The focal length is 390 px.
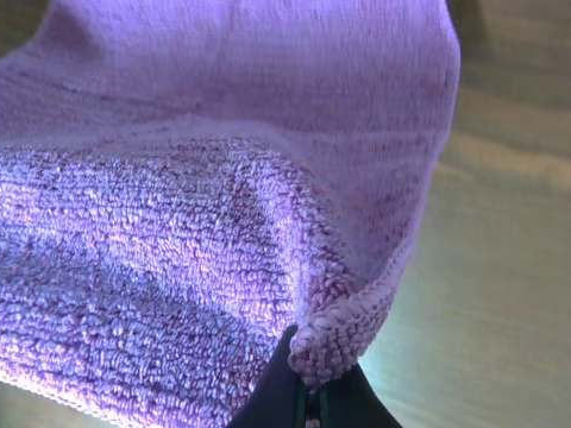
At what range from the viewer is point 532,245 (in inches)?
8.30

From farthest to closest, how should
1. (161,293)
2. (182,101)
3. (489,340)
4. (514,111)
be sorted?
(182,101) > (489,340) > (514,111) > (161,293)

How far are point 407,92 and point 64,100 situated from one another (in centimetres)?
22.1

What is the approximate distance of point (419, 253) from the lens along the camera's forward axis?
0.23m

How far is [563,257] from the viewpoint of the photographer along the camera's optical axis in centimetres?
20.7

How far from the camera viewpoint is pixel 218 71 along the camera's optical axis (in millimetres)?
249

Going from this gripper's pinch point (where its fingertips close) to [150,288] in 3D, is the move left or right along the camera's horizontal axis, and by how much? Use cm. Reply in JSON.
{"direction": "left", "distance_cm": 6.7}

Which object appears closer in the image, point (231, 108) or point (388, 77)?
point (388, 77)

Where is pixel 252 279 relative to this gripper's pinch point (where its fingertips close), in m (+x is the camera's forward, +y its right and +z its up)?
(0.068, -0.019, 0.007)

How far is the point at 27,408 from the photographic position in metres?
0.37

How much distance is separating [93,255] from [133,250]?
0.02m

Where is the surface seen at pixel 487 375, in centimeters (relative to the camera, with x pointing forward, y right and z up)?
(23.1, 12.5, -10.0)

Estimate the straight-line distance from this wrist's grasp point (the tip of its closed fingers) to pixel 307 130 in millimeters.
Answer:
160

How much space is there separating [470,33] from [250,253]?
0.17 meters

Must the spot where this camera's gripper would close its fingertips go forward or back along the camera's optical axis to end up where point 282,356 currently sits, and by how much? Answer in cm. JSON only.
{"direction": "back", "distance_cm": 2.0}

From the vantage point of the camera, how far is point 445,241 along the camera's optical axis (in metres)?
0.23

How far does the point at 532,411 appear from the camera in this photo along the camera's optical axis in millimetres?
225

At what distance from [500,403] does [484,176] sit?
0.14 m

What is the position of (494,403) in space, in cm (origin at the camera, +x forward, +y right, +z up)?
(23.2, 13.0, -11.8)

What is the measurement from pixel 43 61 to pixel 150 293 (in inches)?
7.92

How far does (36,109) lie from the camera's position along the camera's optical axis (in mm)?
260

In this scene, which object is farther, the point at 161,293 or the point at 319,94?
the point at 319,94

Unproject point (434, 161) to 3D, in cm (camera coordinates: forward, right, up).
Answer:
(21.4, 8.5, 3.0)

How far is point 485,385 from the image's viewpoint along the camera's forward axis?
0.23 m

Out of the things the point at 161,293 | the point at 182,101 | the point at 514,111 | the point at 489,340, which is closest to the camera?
the point at 161,293

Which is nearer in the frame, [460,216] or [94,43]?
[460,216]

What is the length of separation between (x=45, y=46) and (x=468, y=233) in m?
0.31
